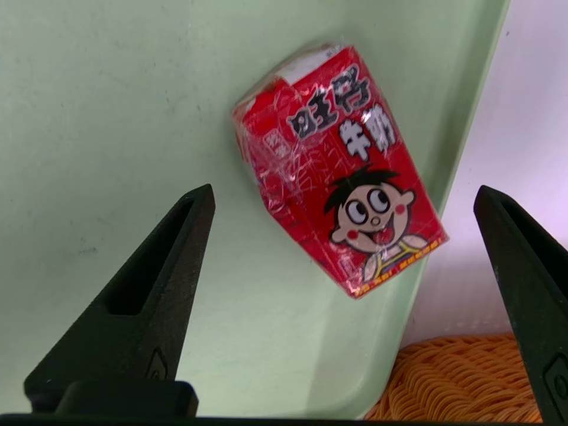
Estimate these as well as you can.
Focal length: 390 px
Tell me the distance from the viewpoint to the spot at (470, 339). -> 23.6 cm
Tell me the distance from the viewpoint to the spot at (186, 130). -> 14.5 cm
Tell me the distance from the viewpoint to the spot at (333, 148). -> 13.6 cm
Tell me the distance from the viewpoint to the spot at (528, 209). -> 21.8 cm
